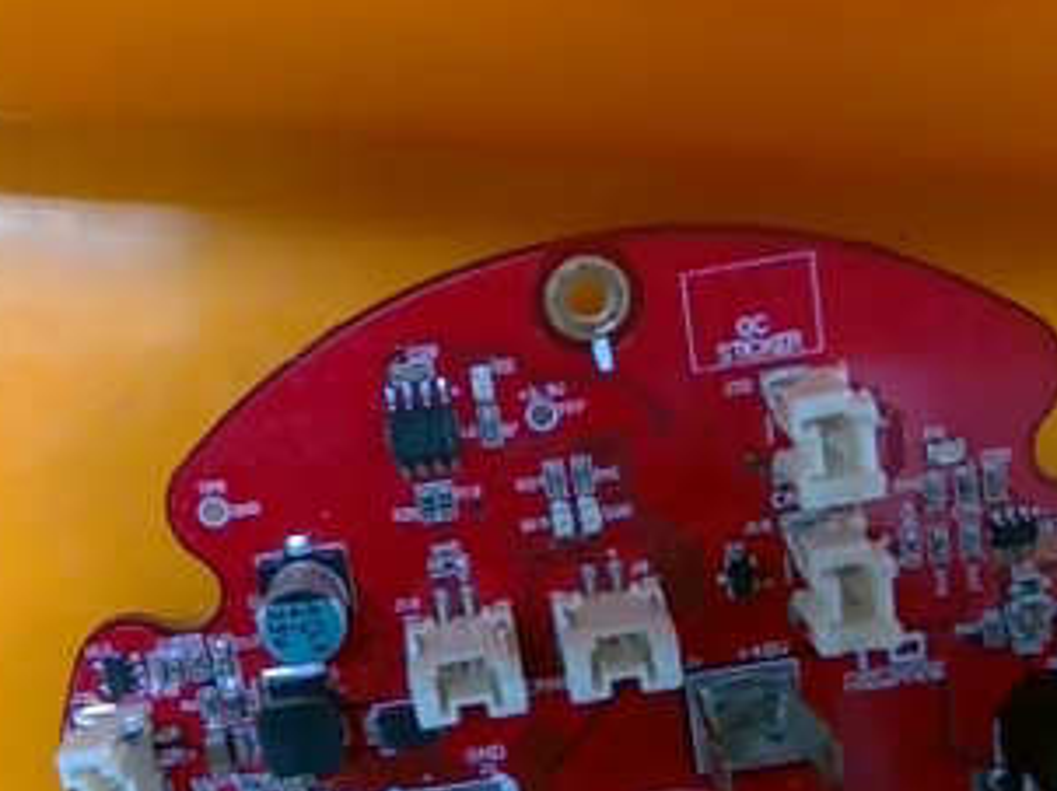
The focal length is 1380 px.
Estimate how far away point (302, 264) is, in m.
0.109
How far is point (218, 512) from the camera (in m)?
0.103
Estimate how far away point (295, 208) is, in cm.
10.8
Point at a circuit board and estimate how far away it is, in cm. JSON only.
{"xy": [467, 586], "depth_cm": 10.4}
